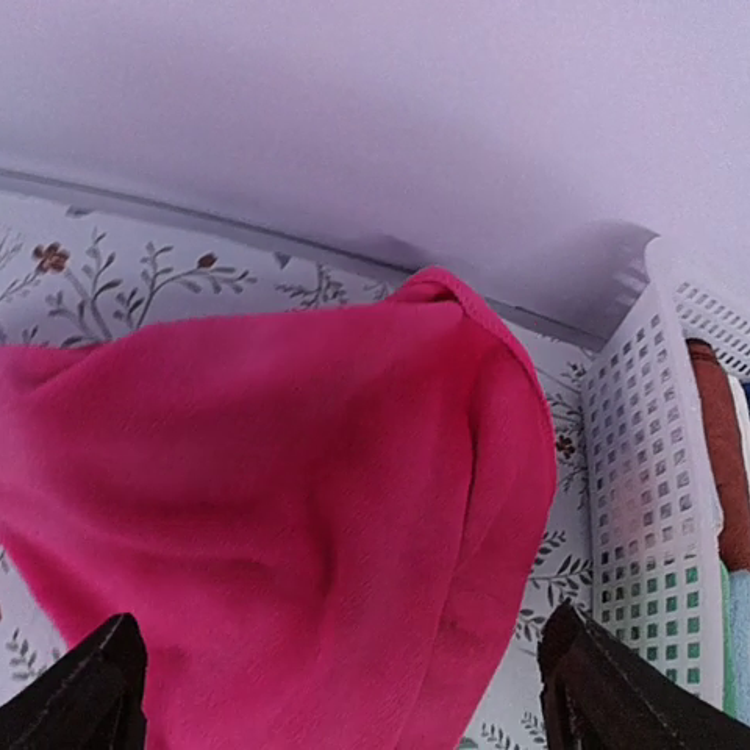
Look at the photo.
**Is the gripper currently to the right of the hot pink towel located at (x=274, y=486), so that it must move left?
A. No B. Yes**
B

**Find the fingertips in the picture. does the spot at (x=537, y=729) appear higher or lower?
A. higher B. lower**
B

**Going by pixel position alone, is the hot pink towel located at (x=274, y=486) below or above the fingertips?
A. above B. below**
A

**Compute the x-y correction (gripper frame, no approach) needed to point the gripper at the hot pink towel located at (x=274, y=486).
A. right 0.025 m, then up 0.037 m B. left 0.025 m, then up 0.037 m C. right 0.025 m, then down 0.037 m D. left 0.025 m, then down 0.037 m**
D

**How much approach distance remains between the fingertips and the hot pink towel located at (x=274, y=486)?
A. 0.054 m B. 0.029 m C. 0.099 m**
C

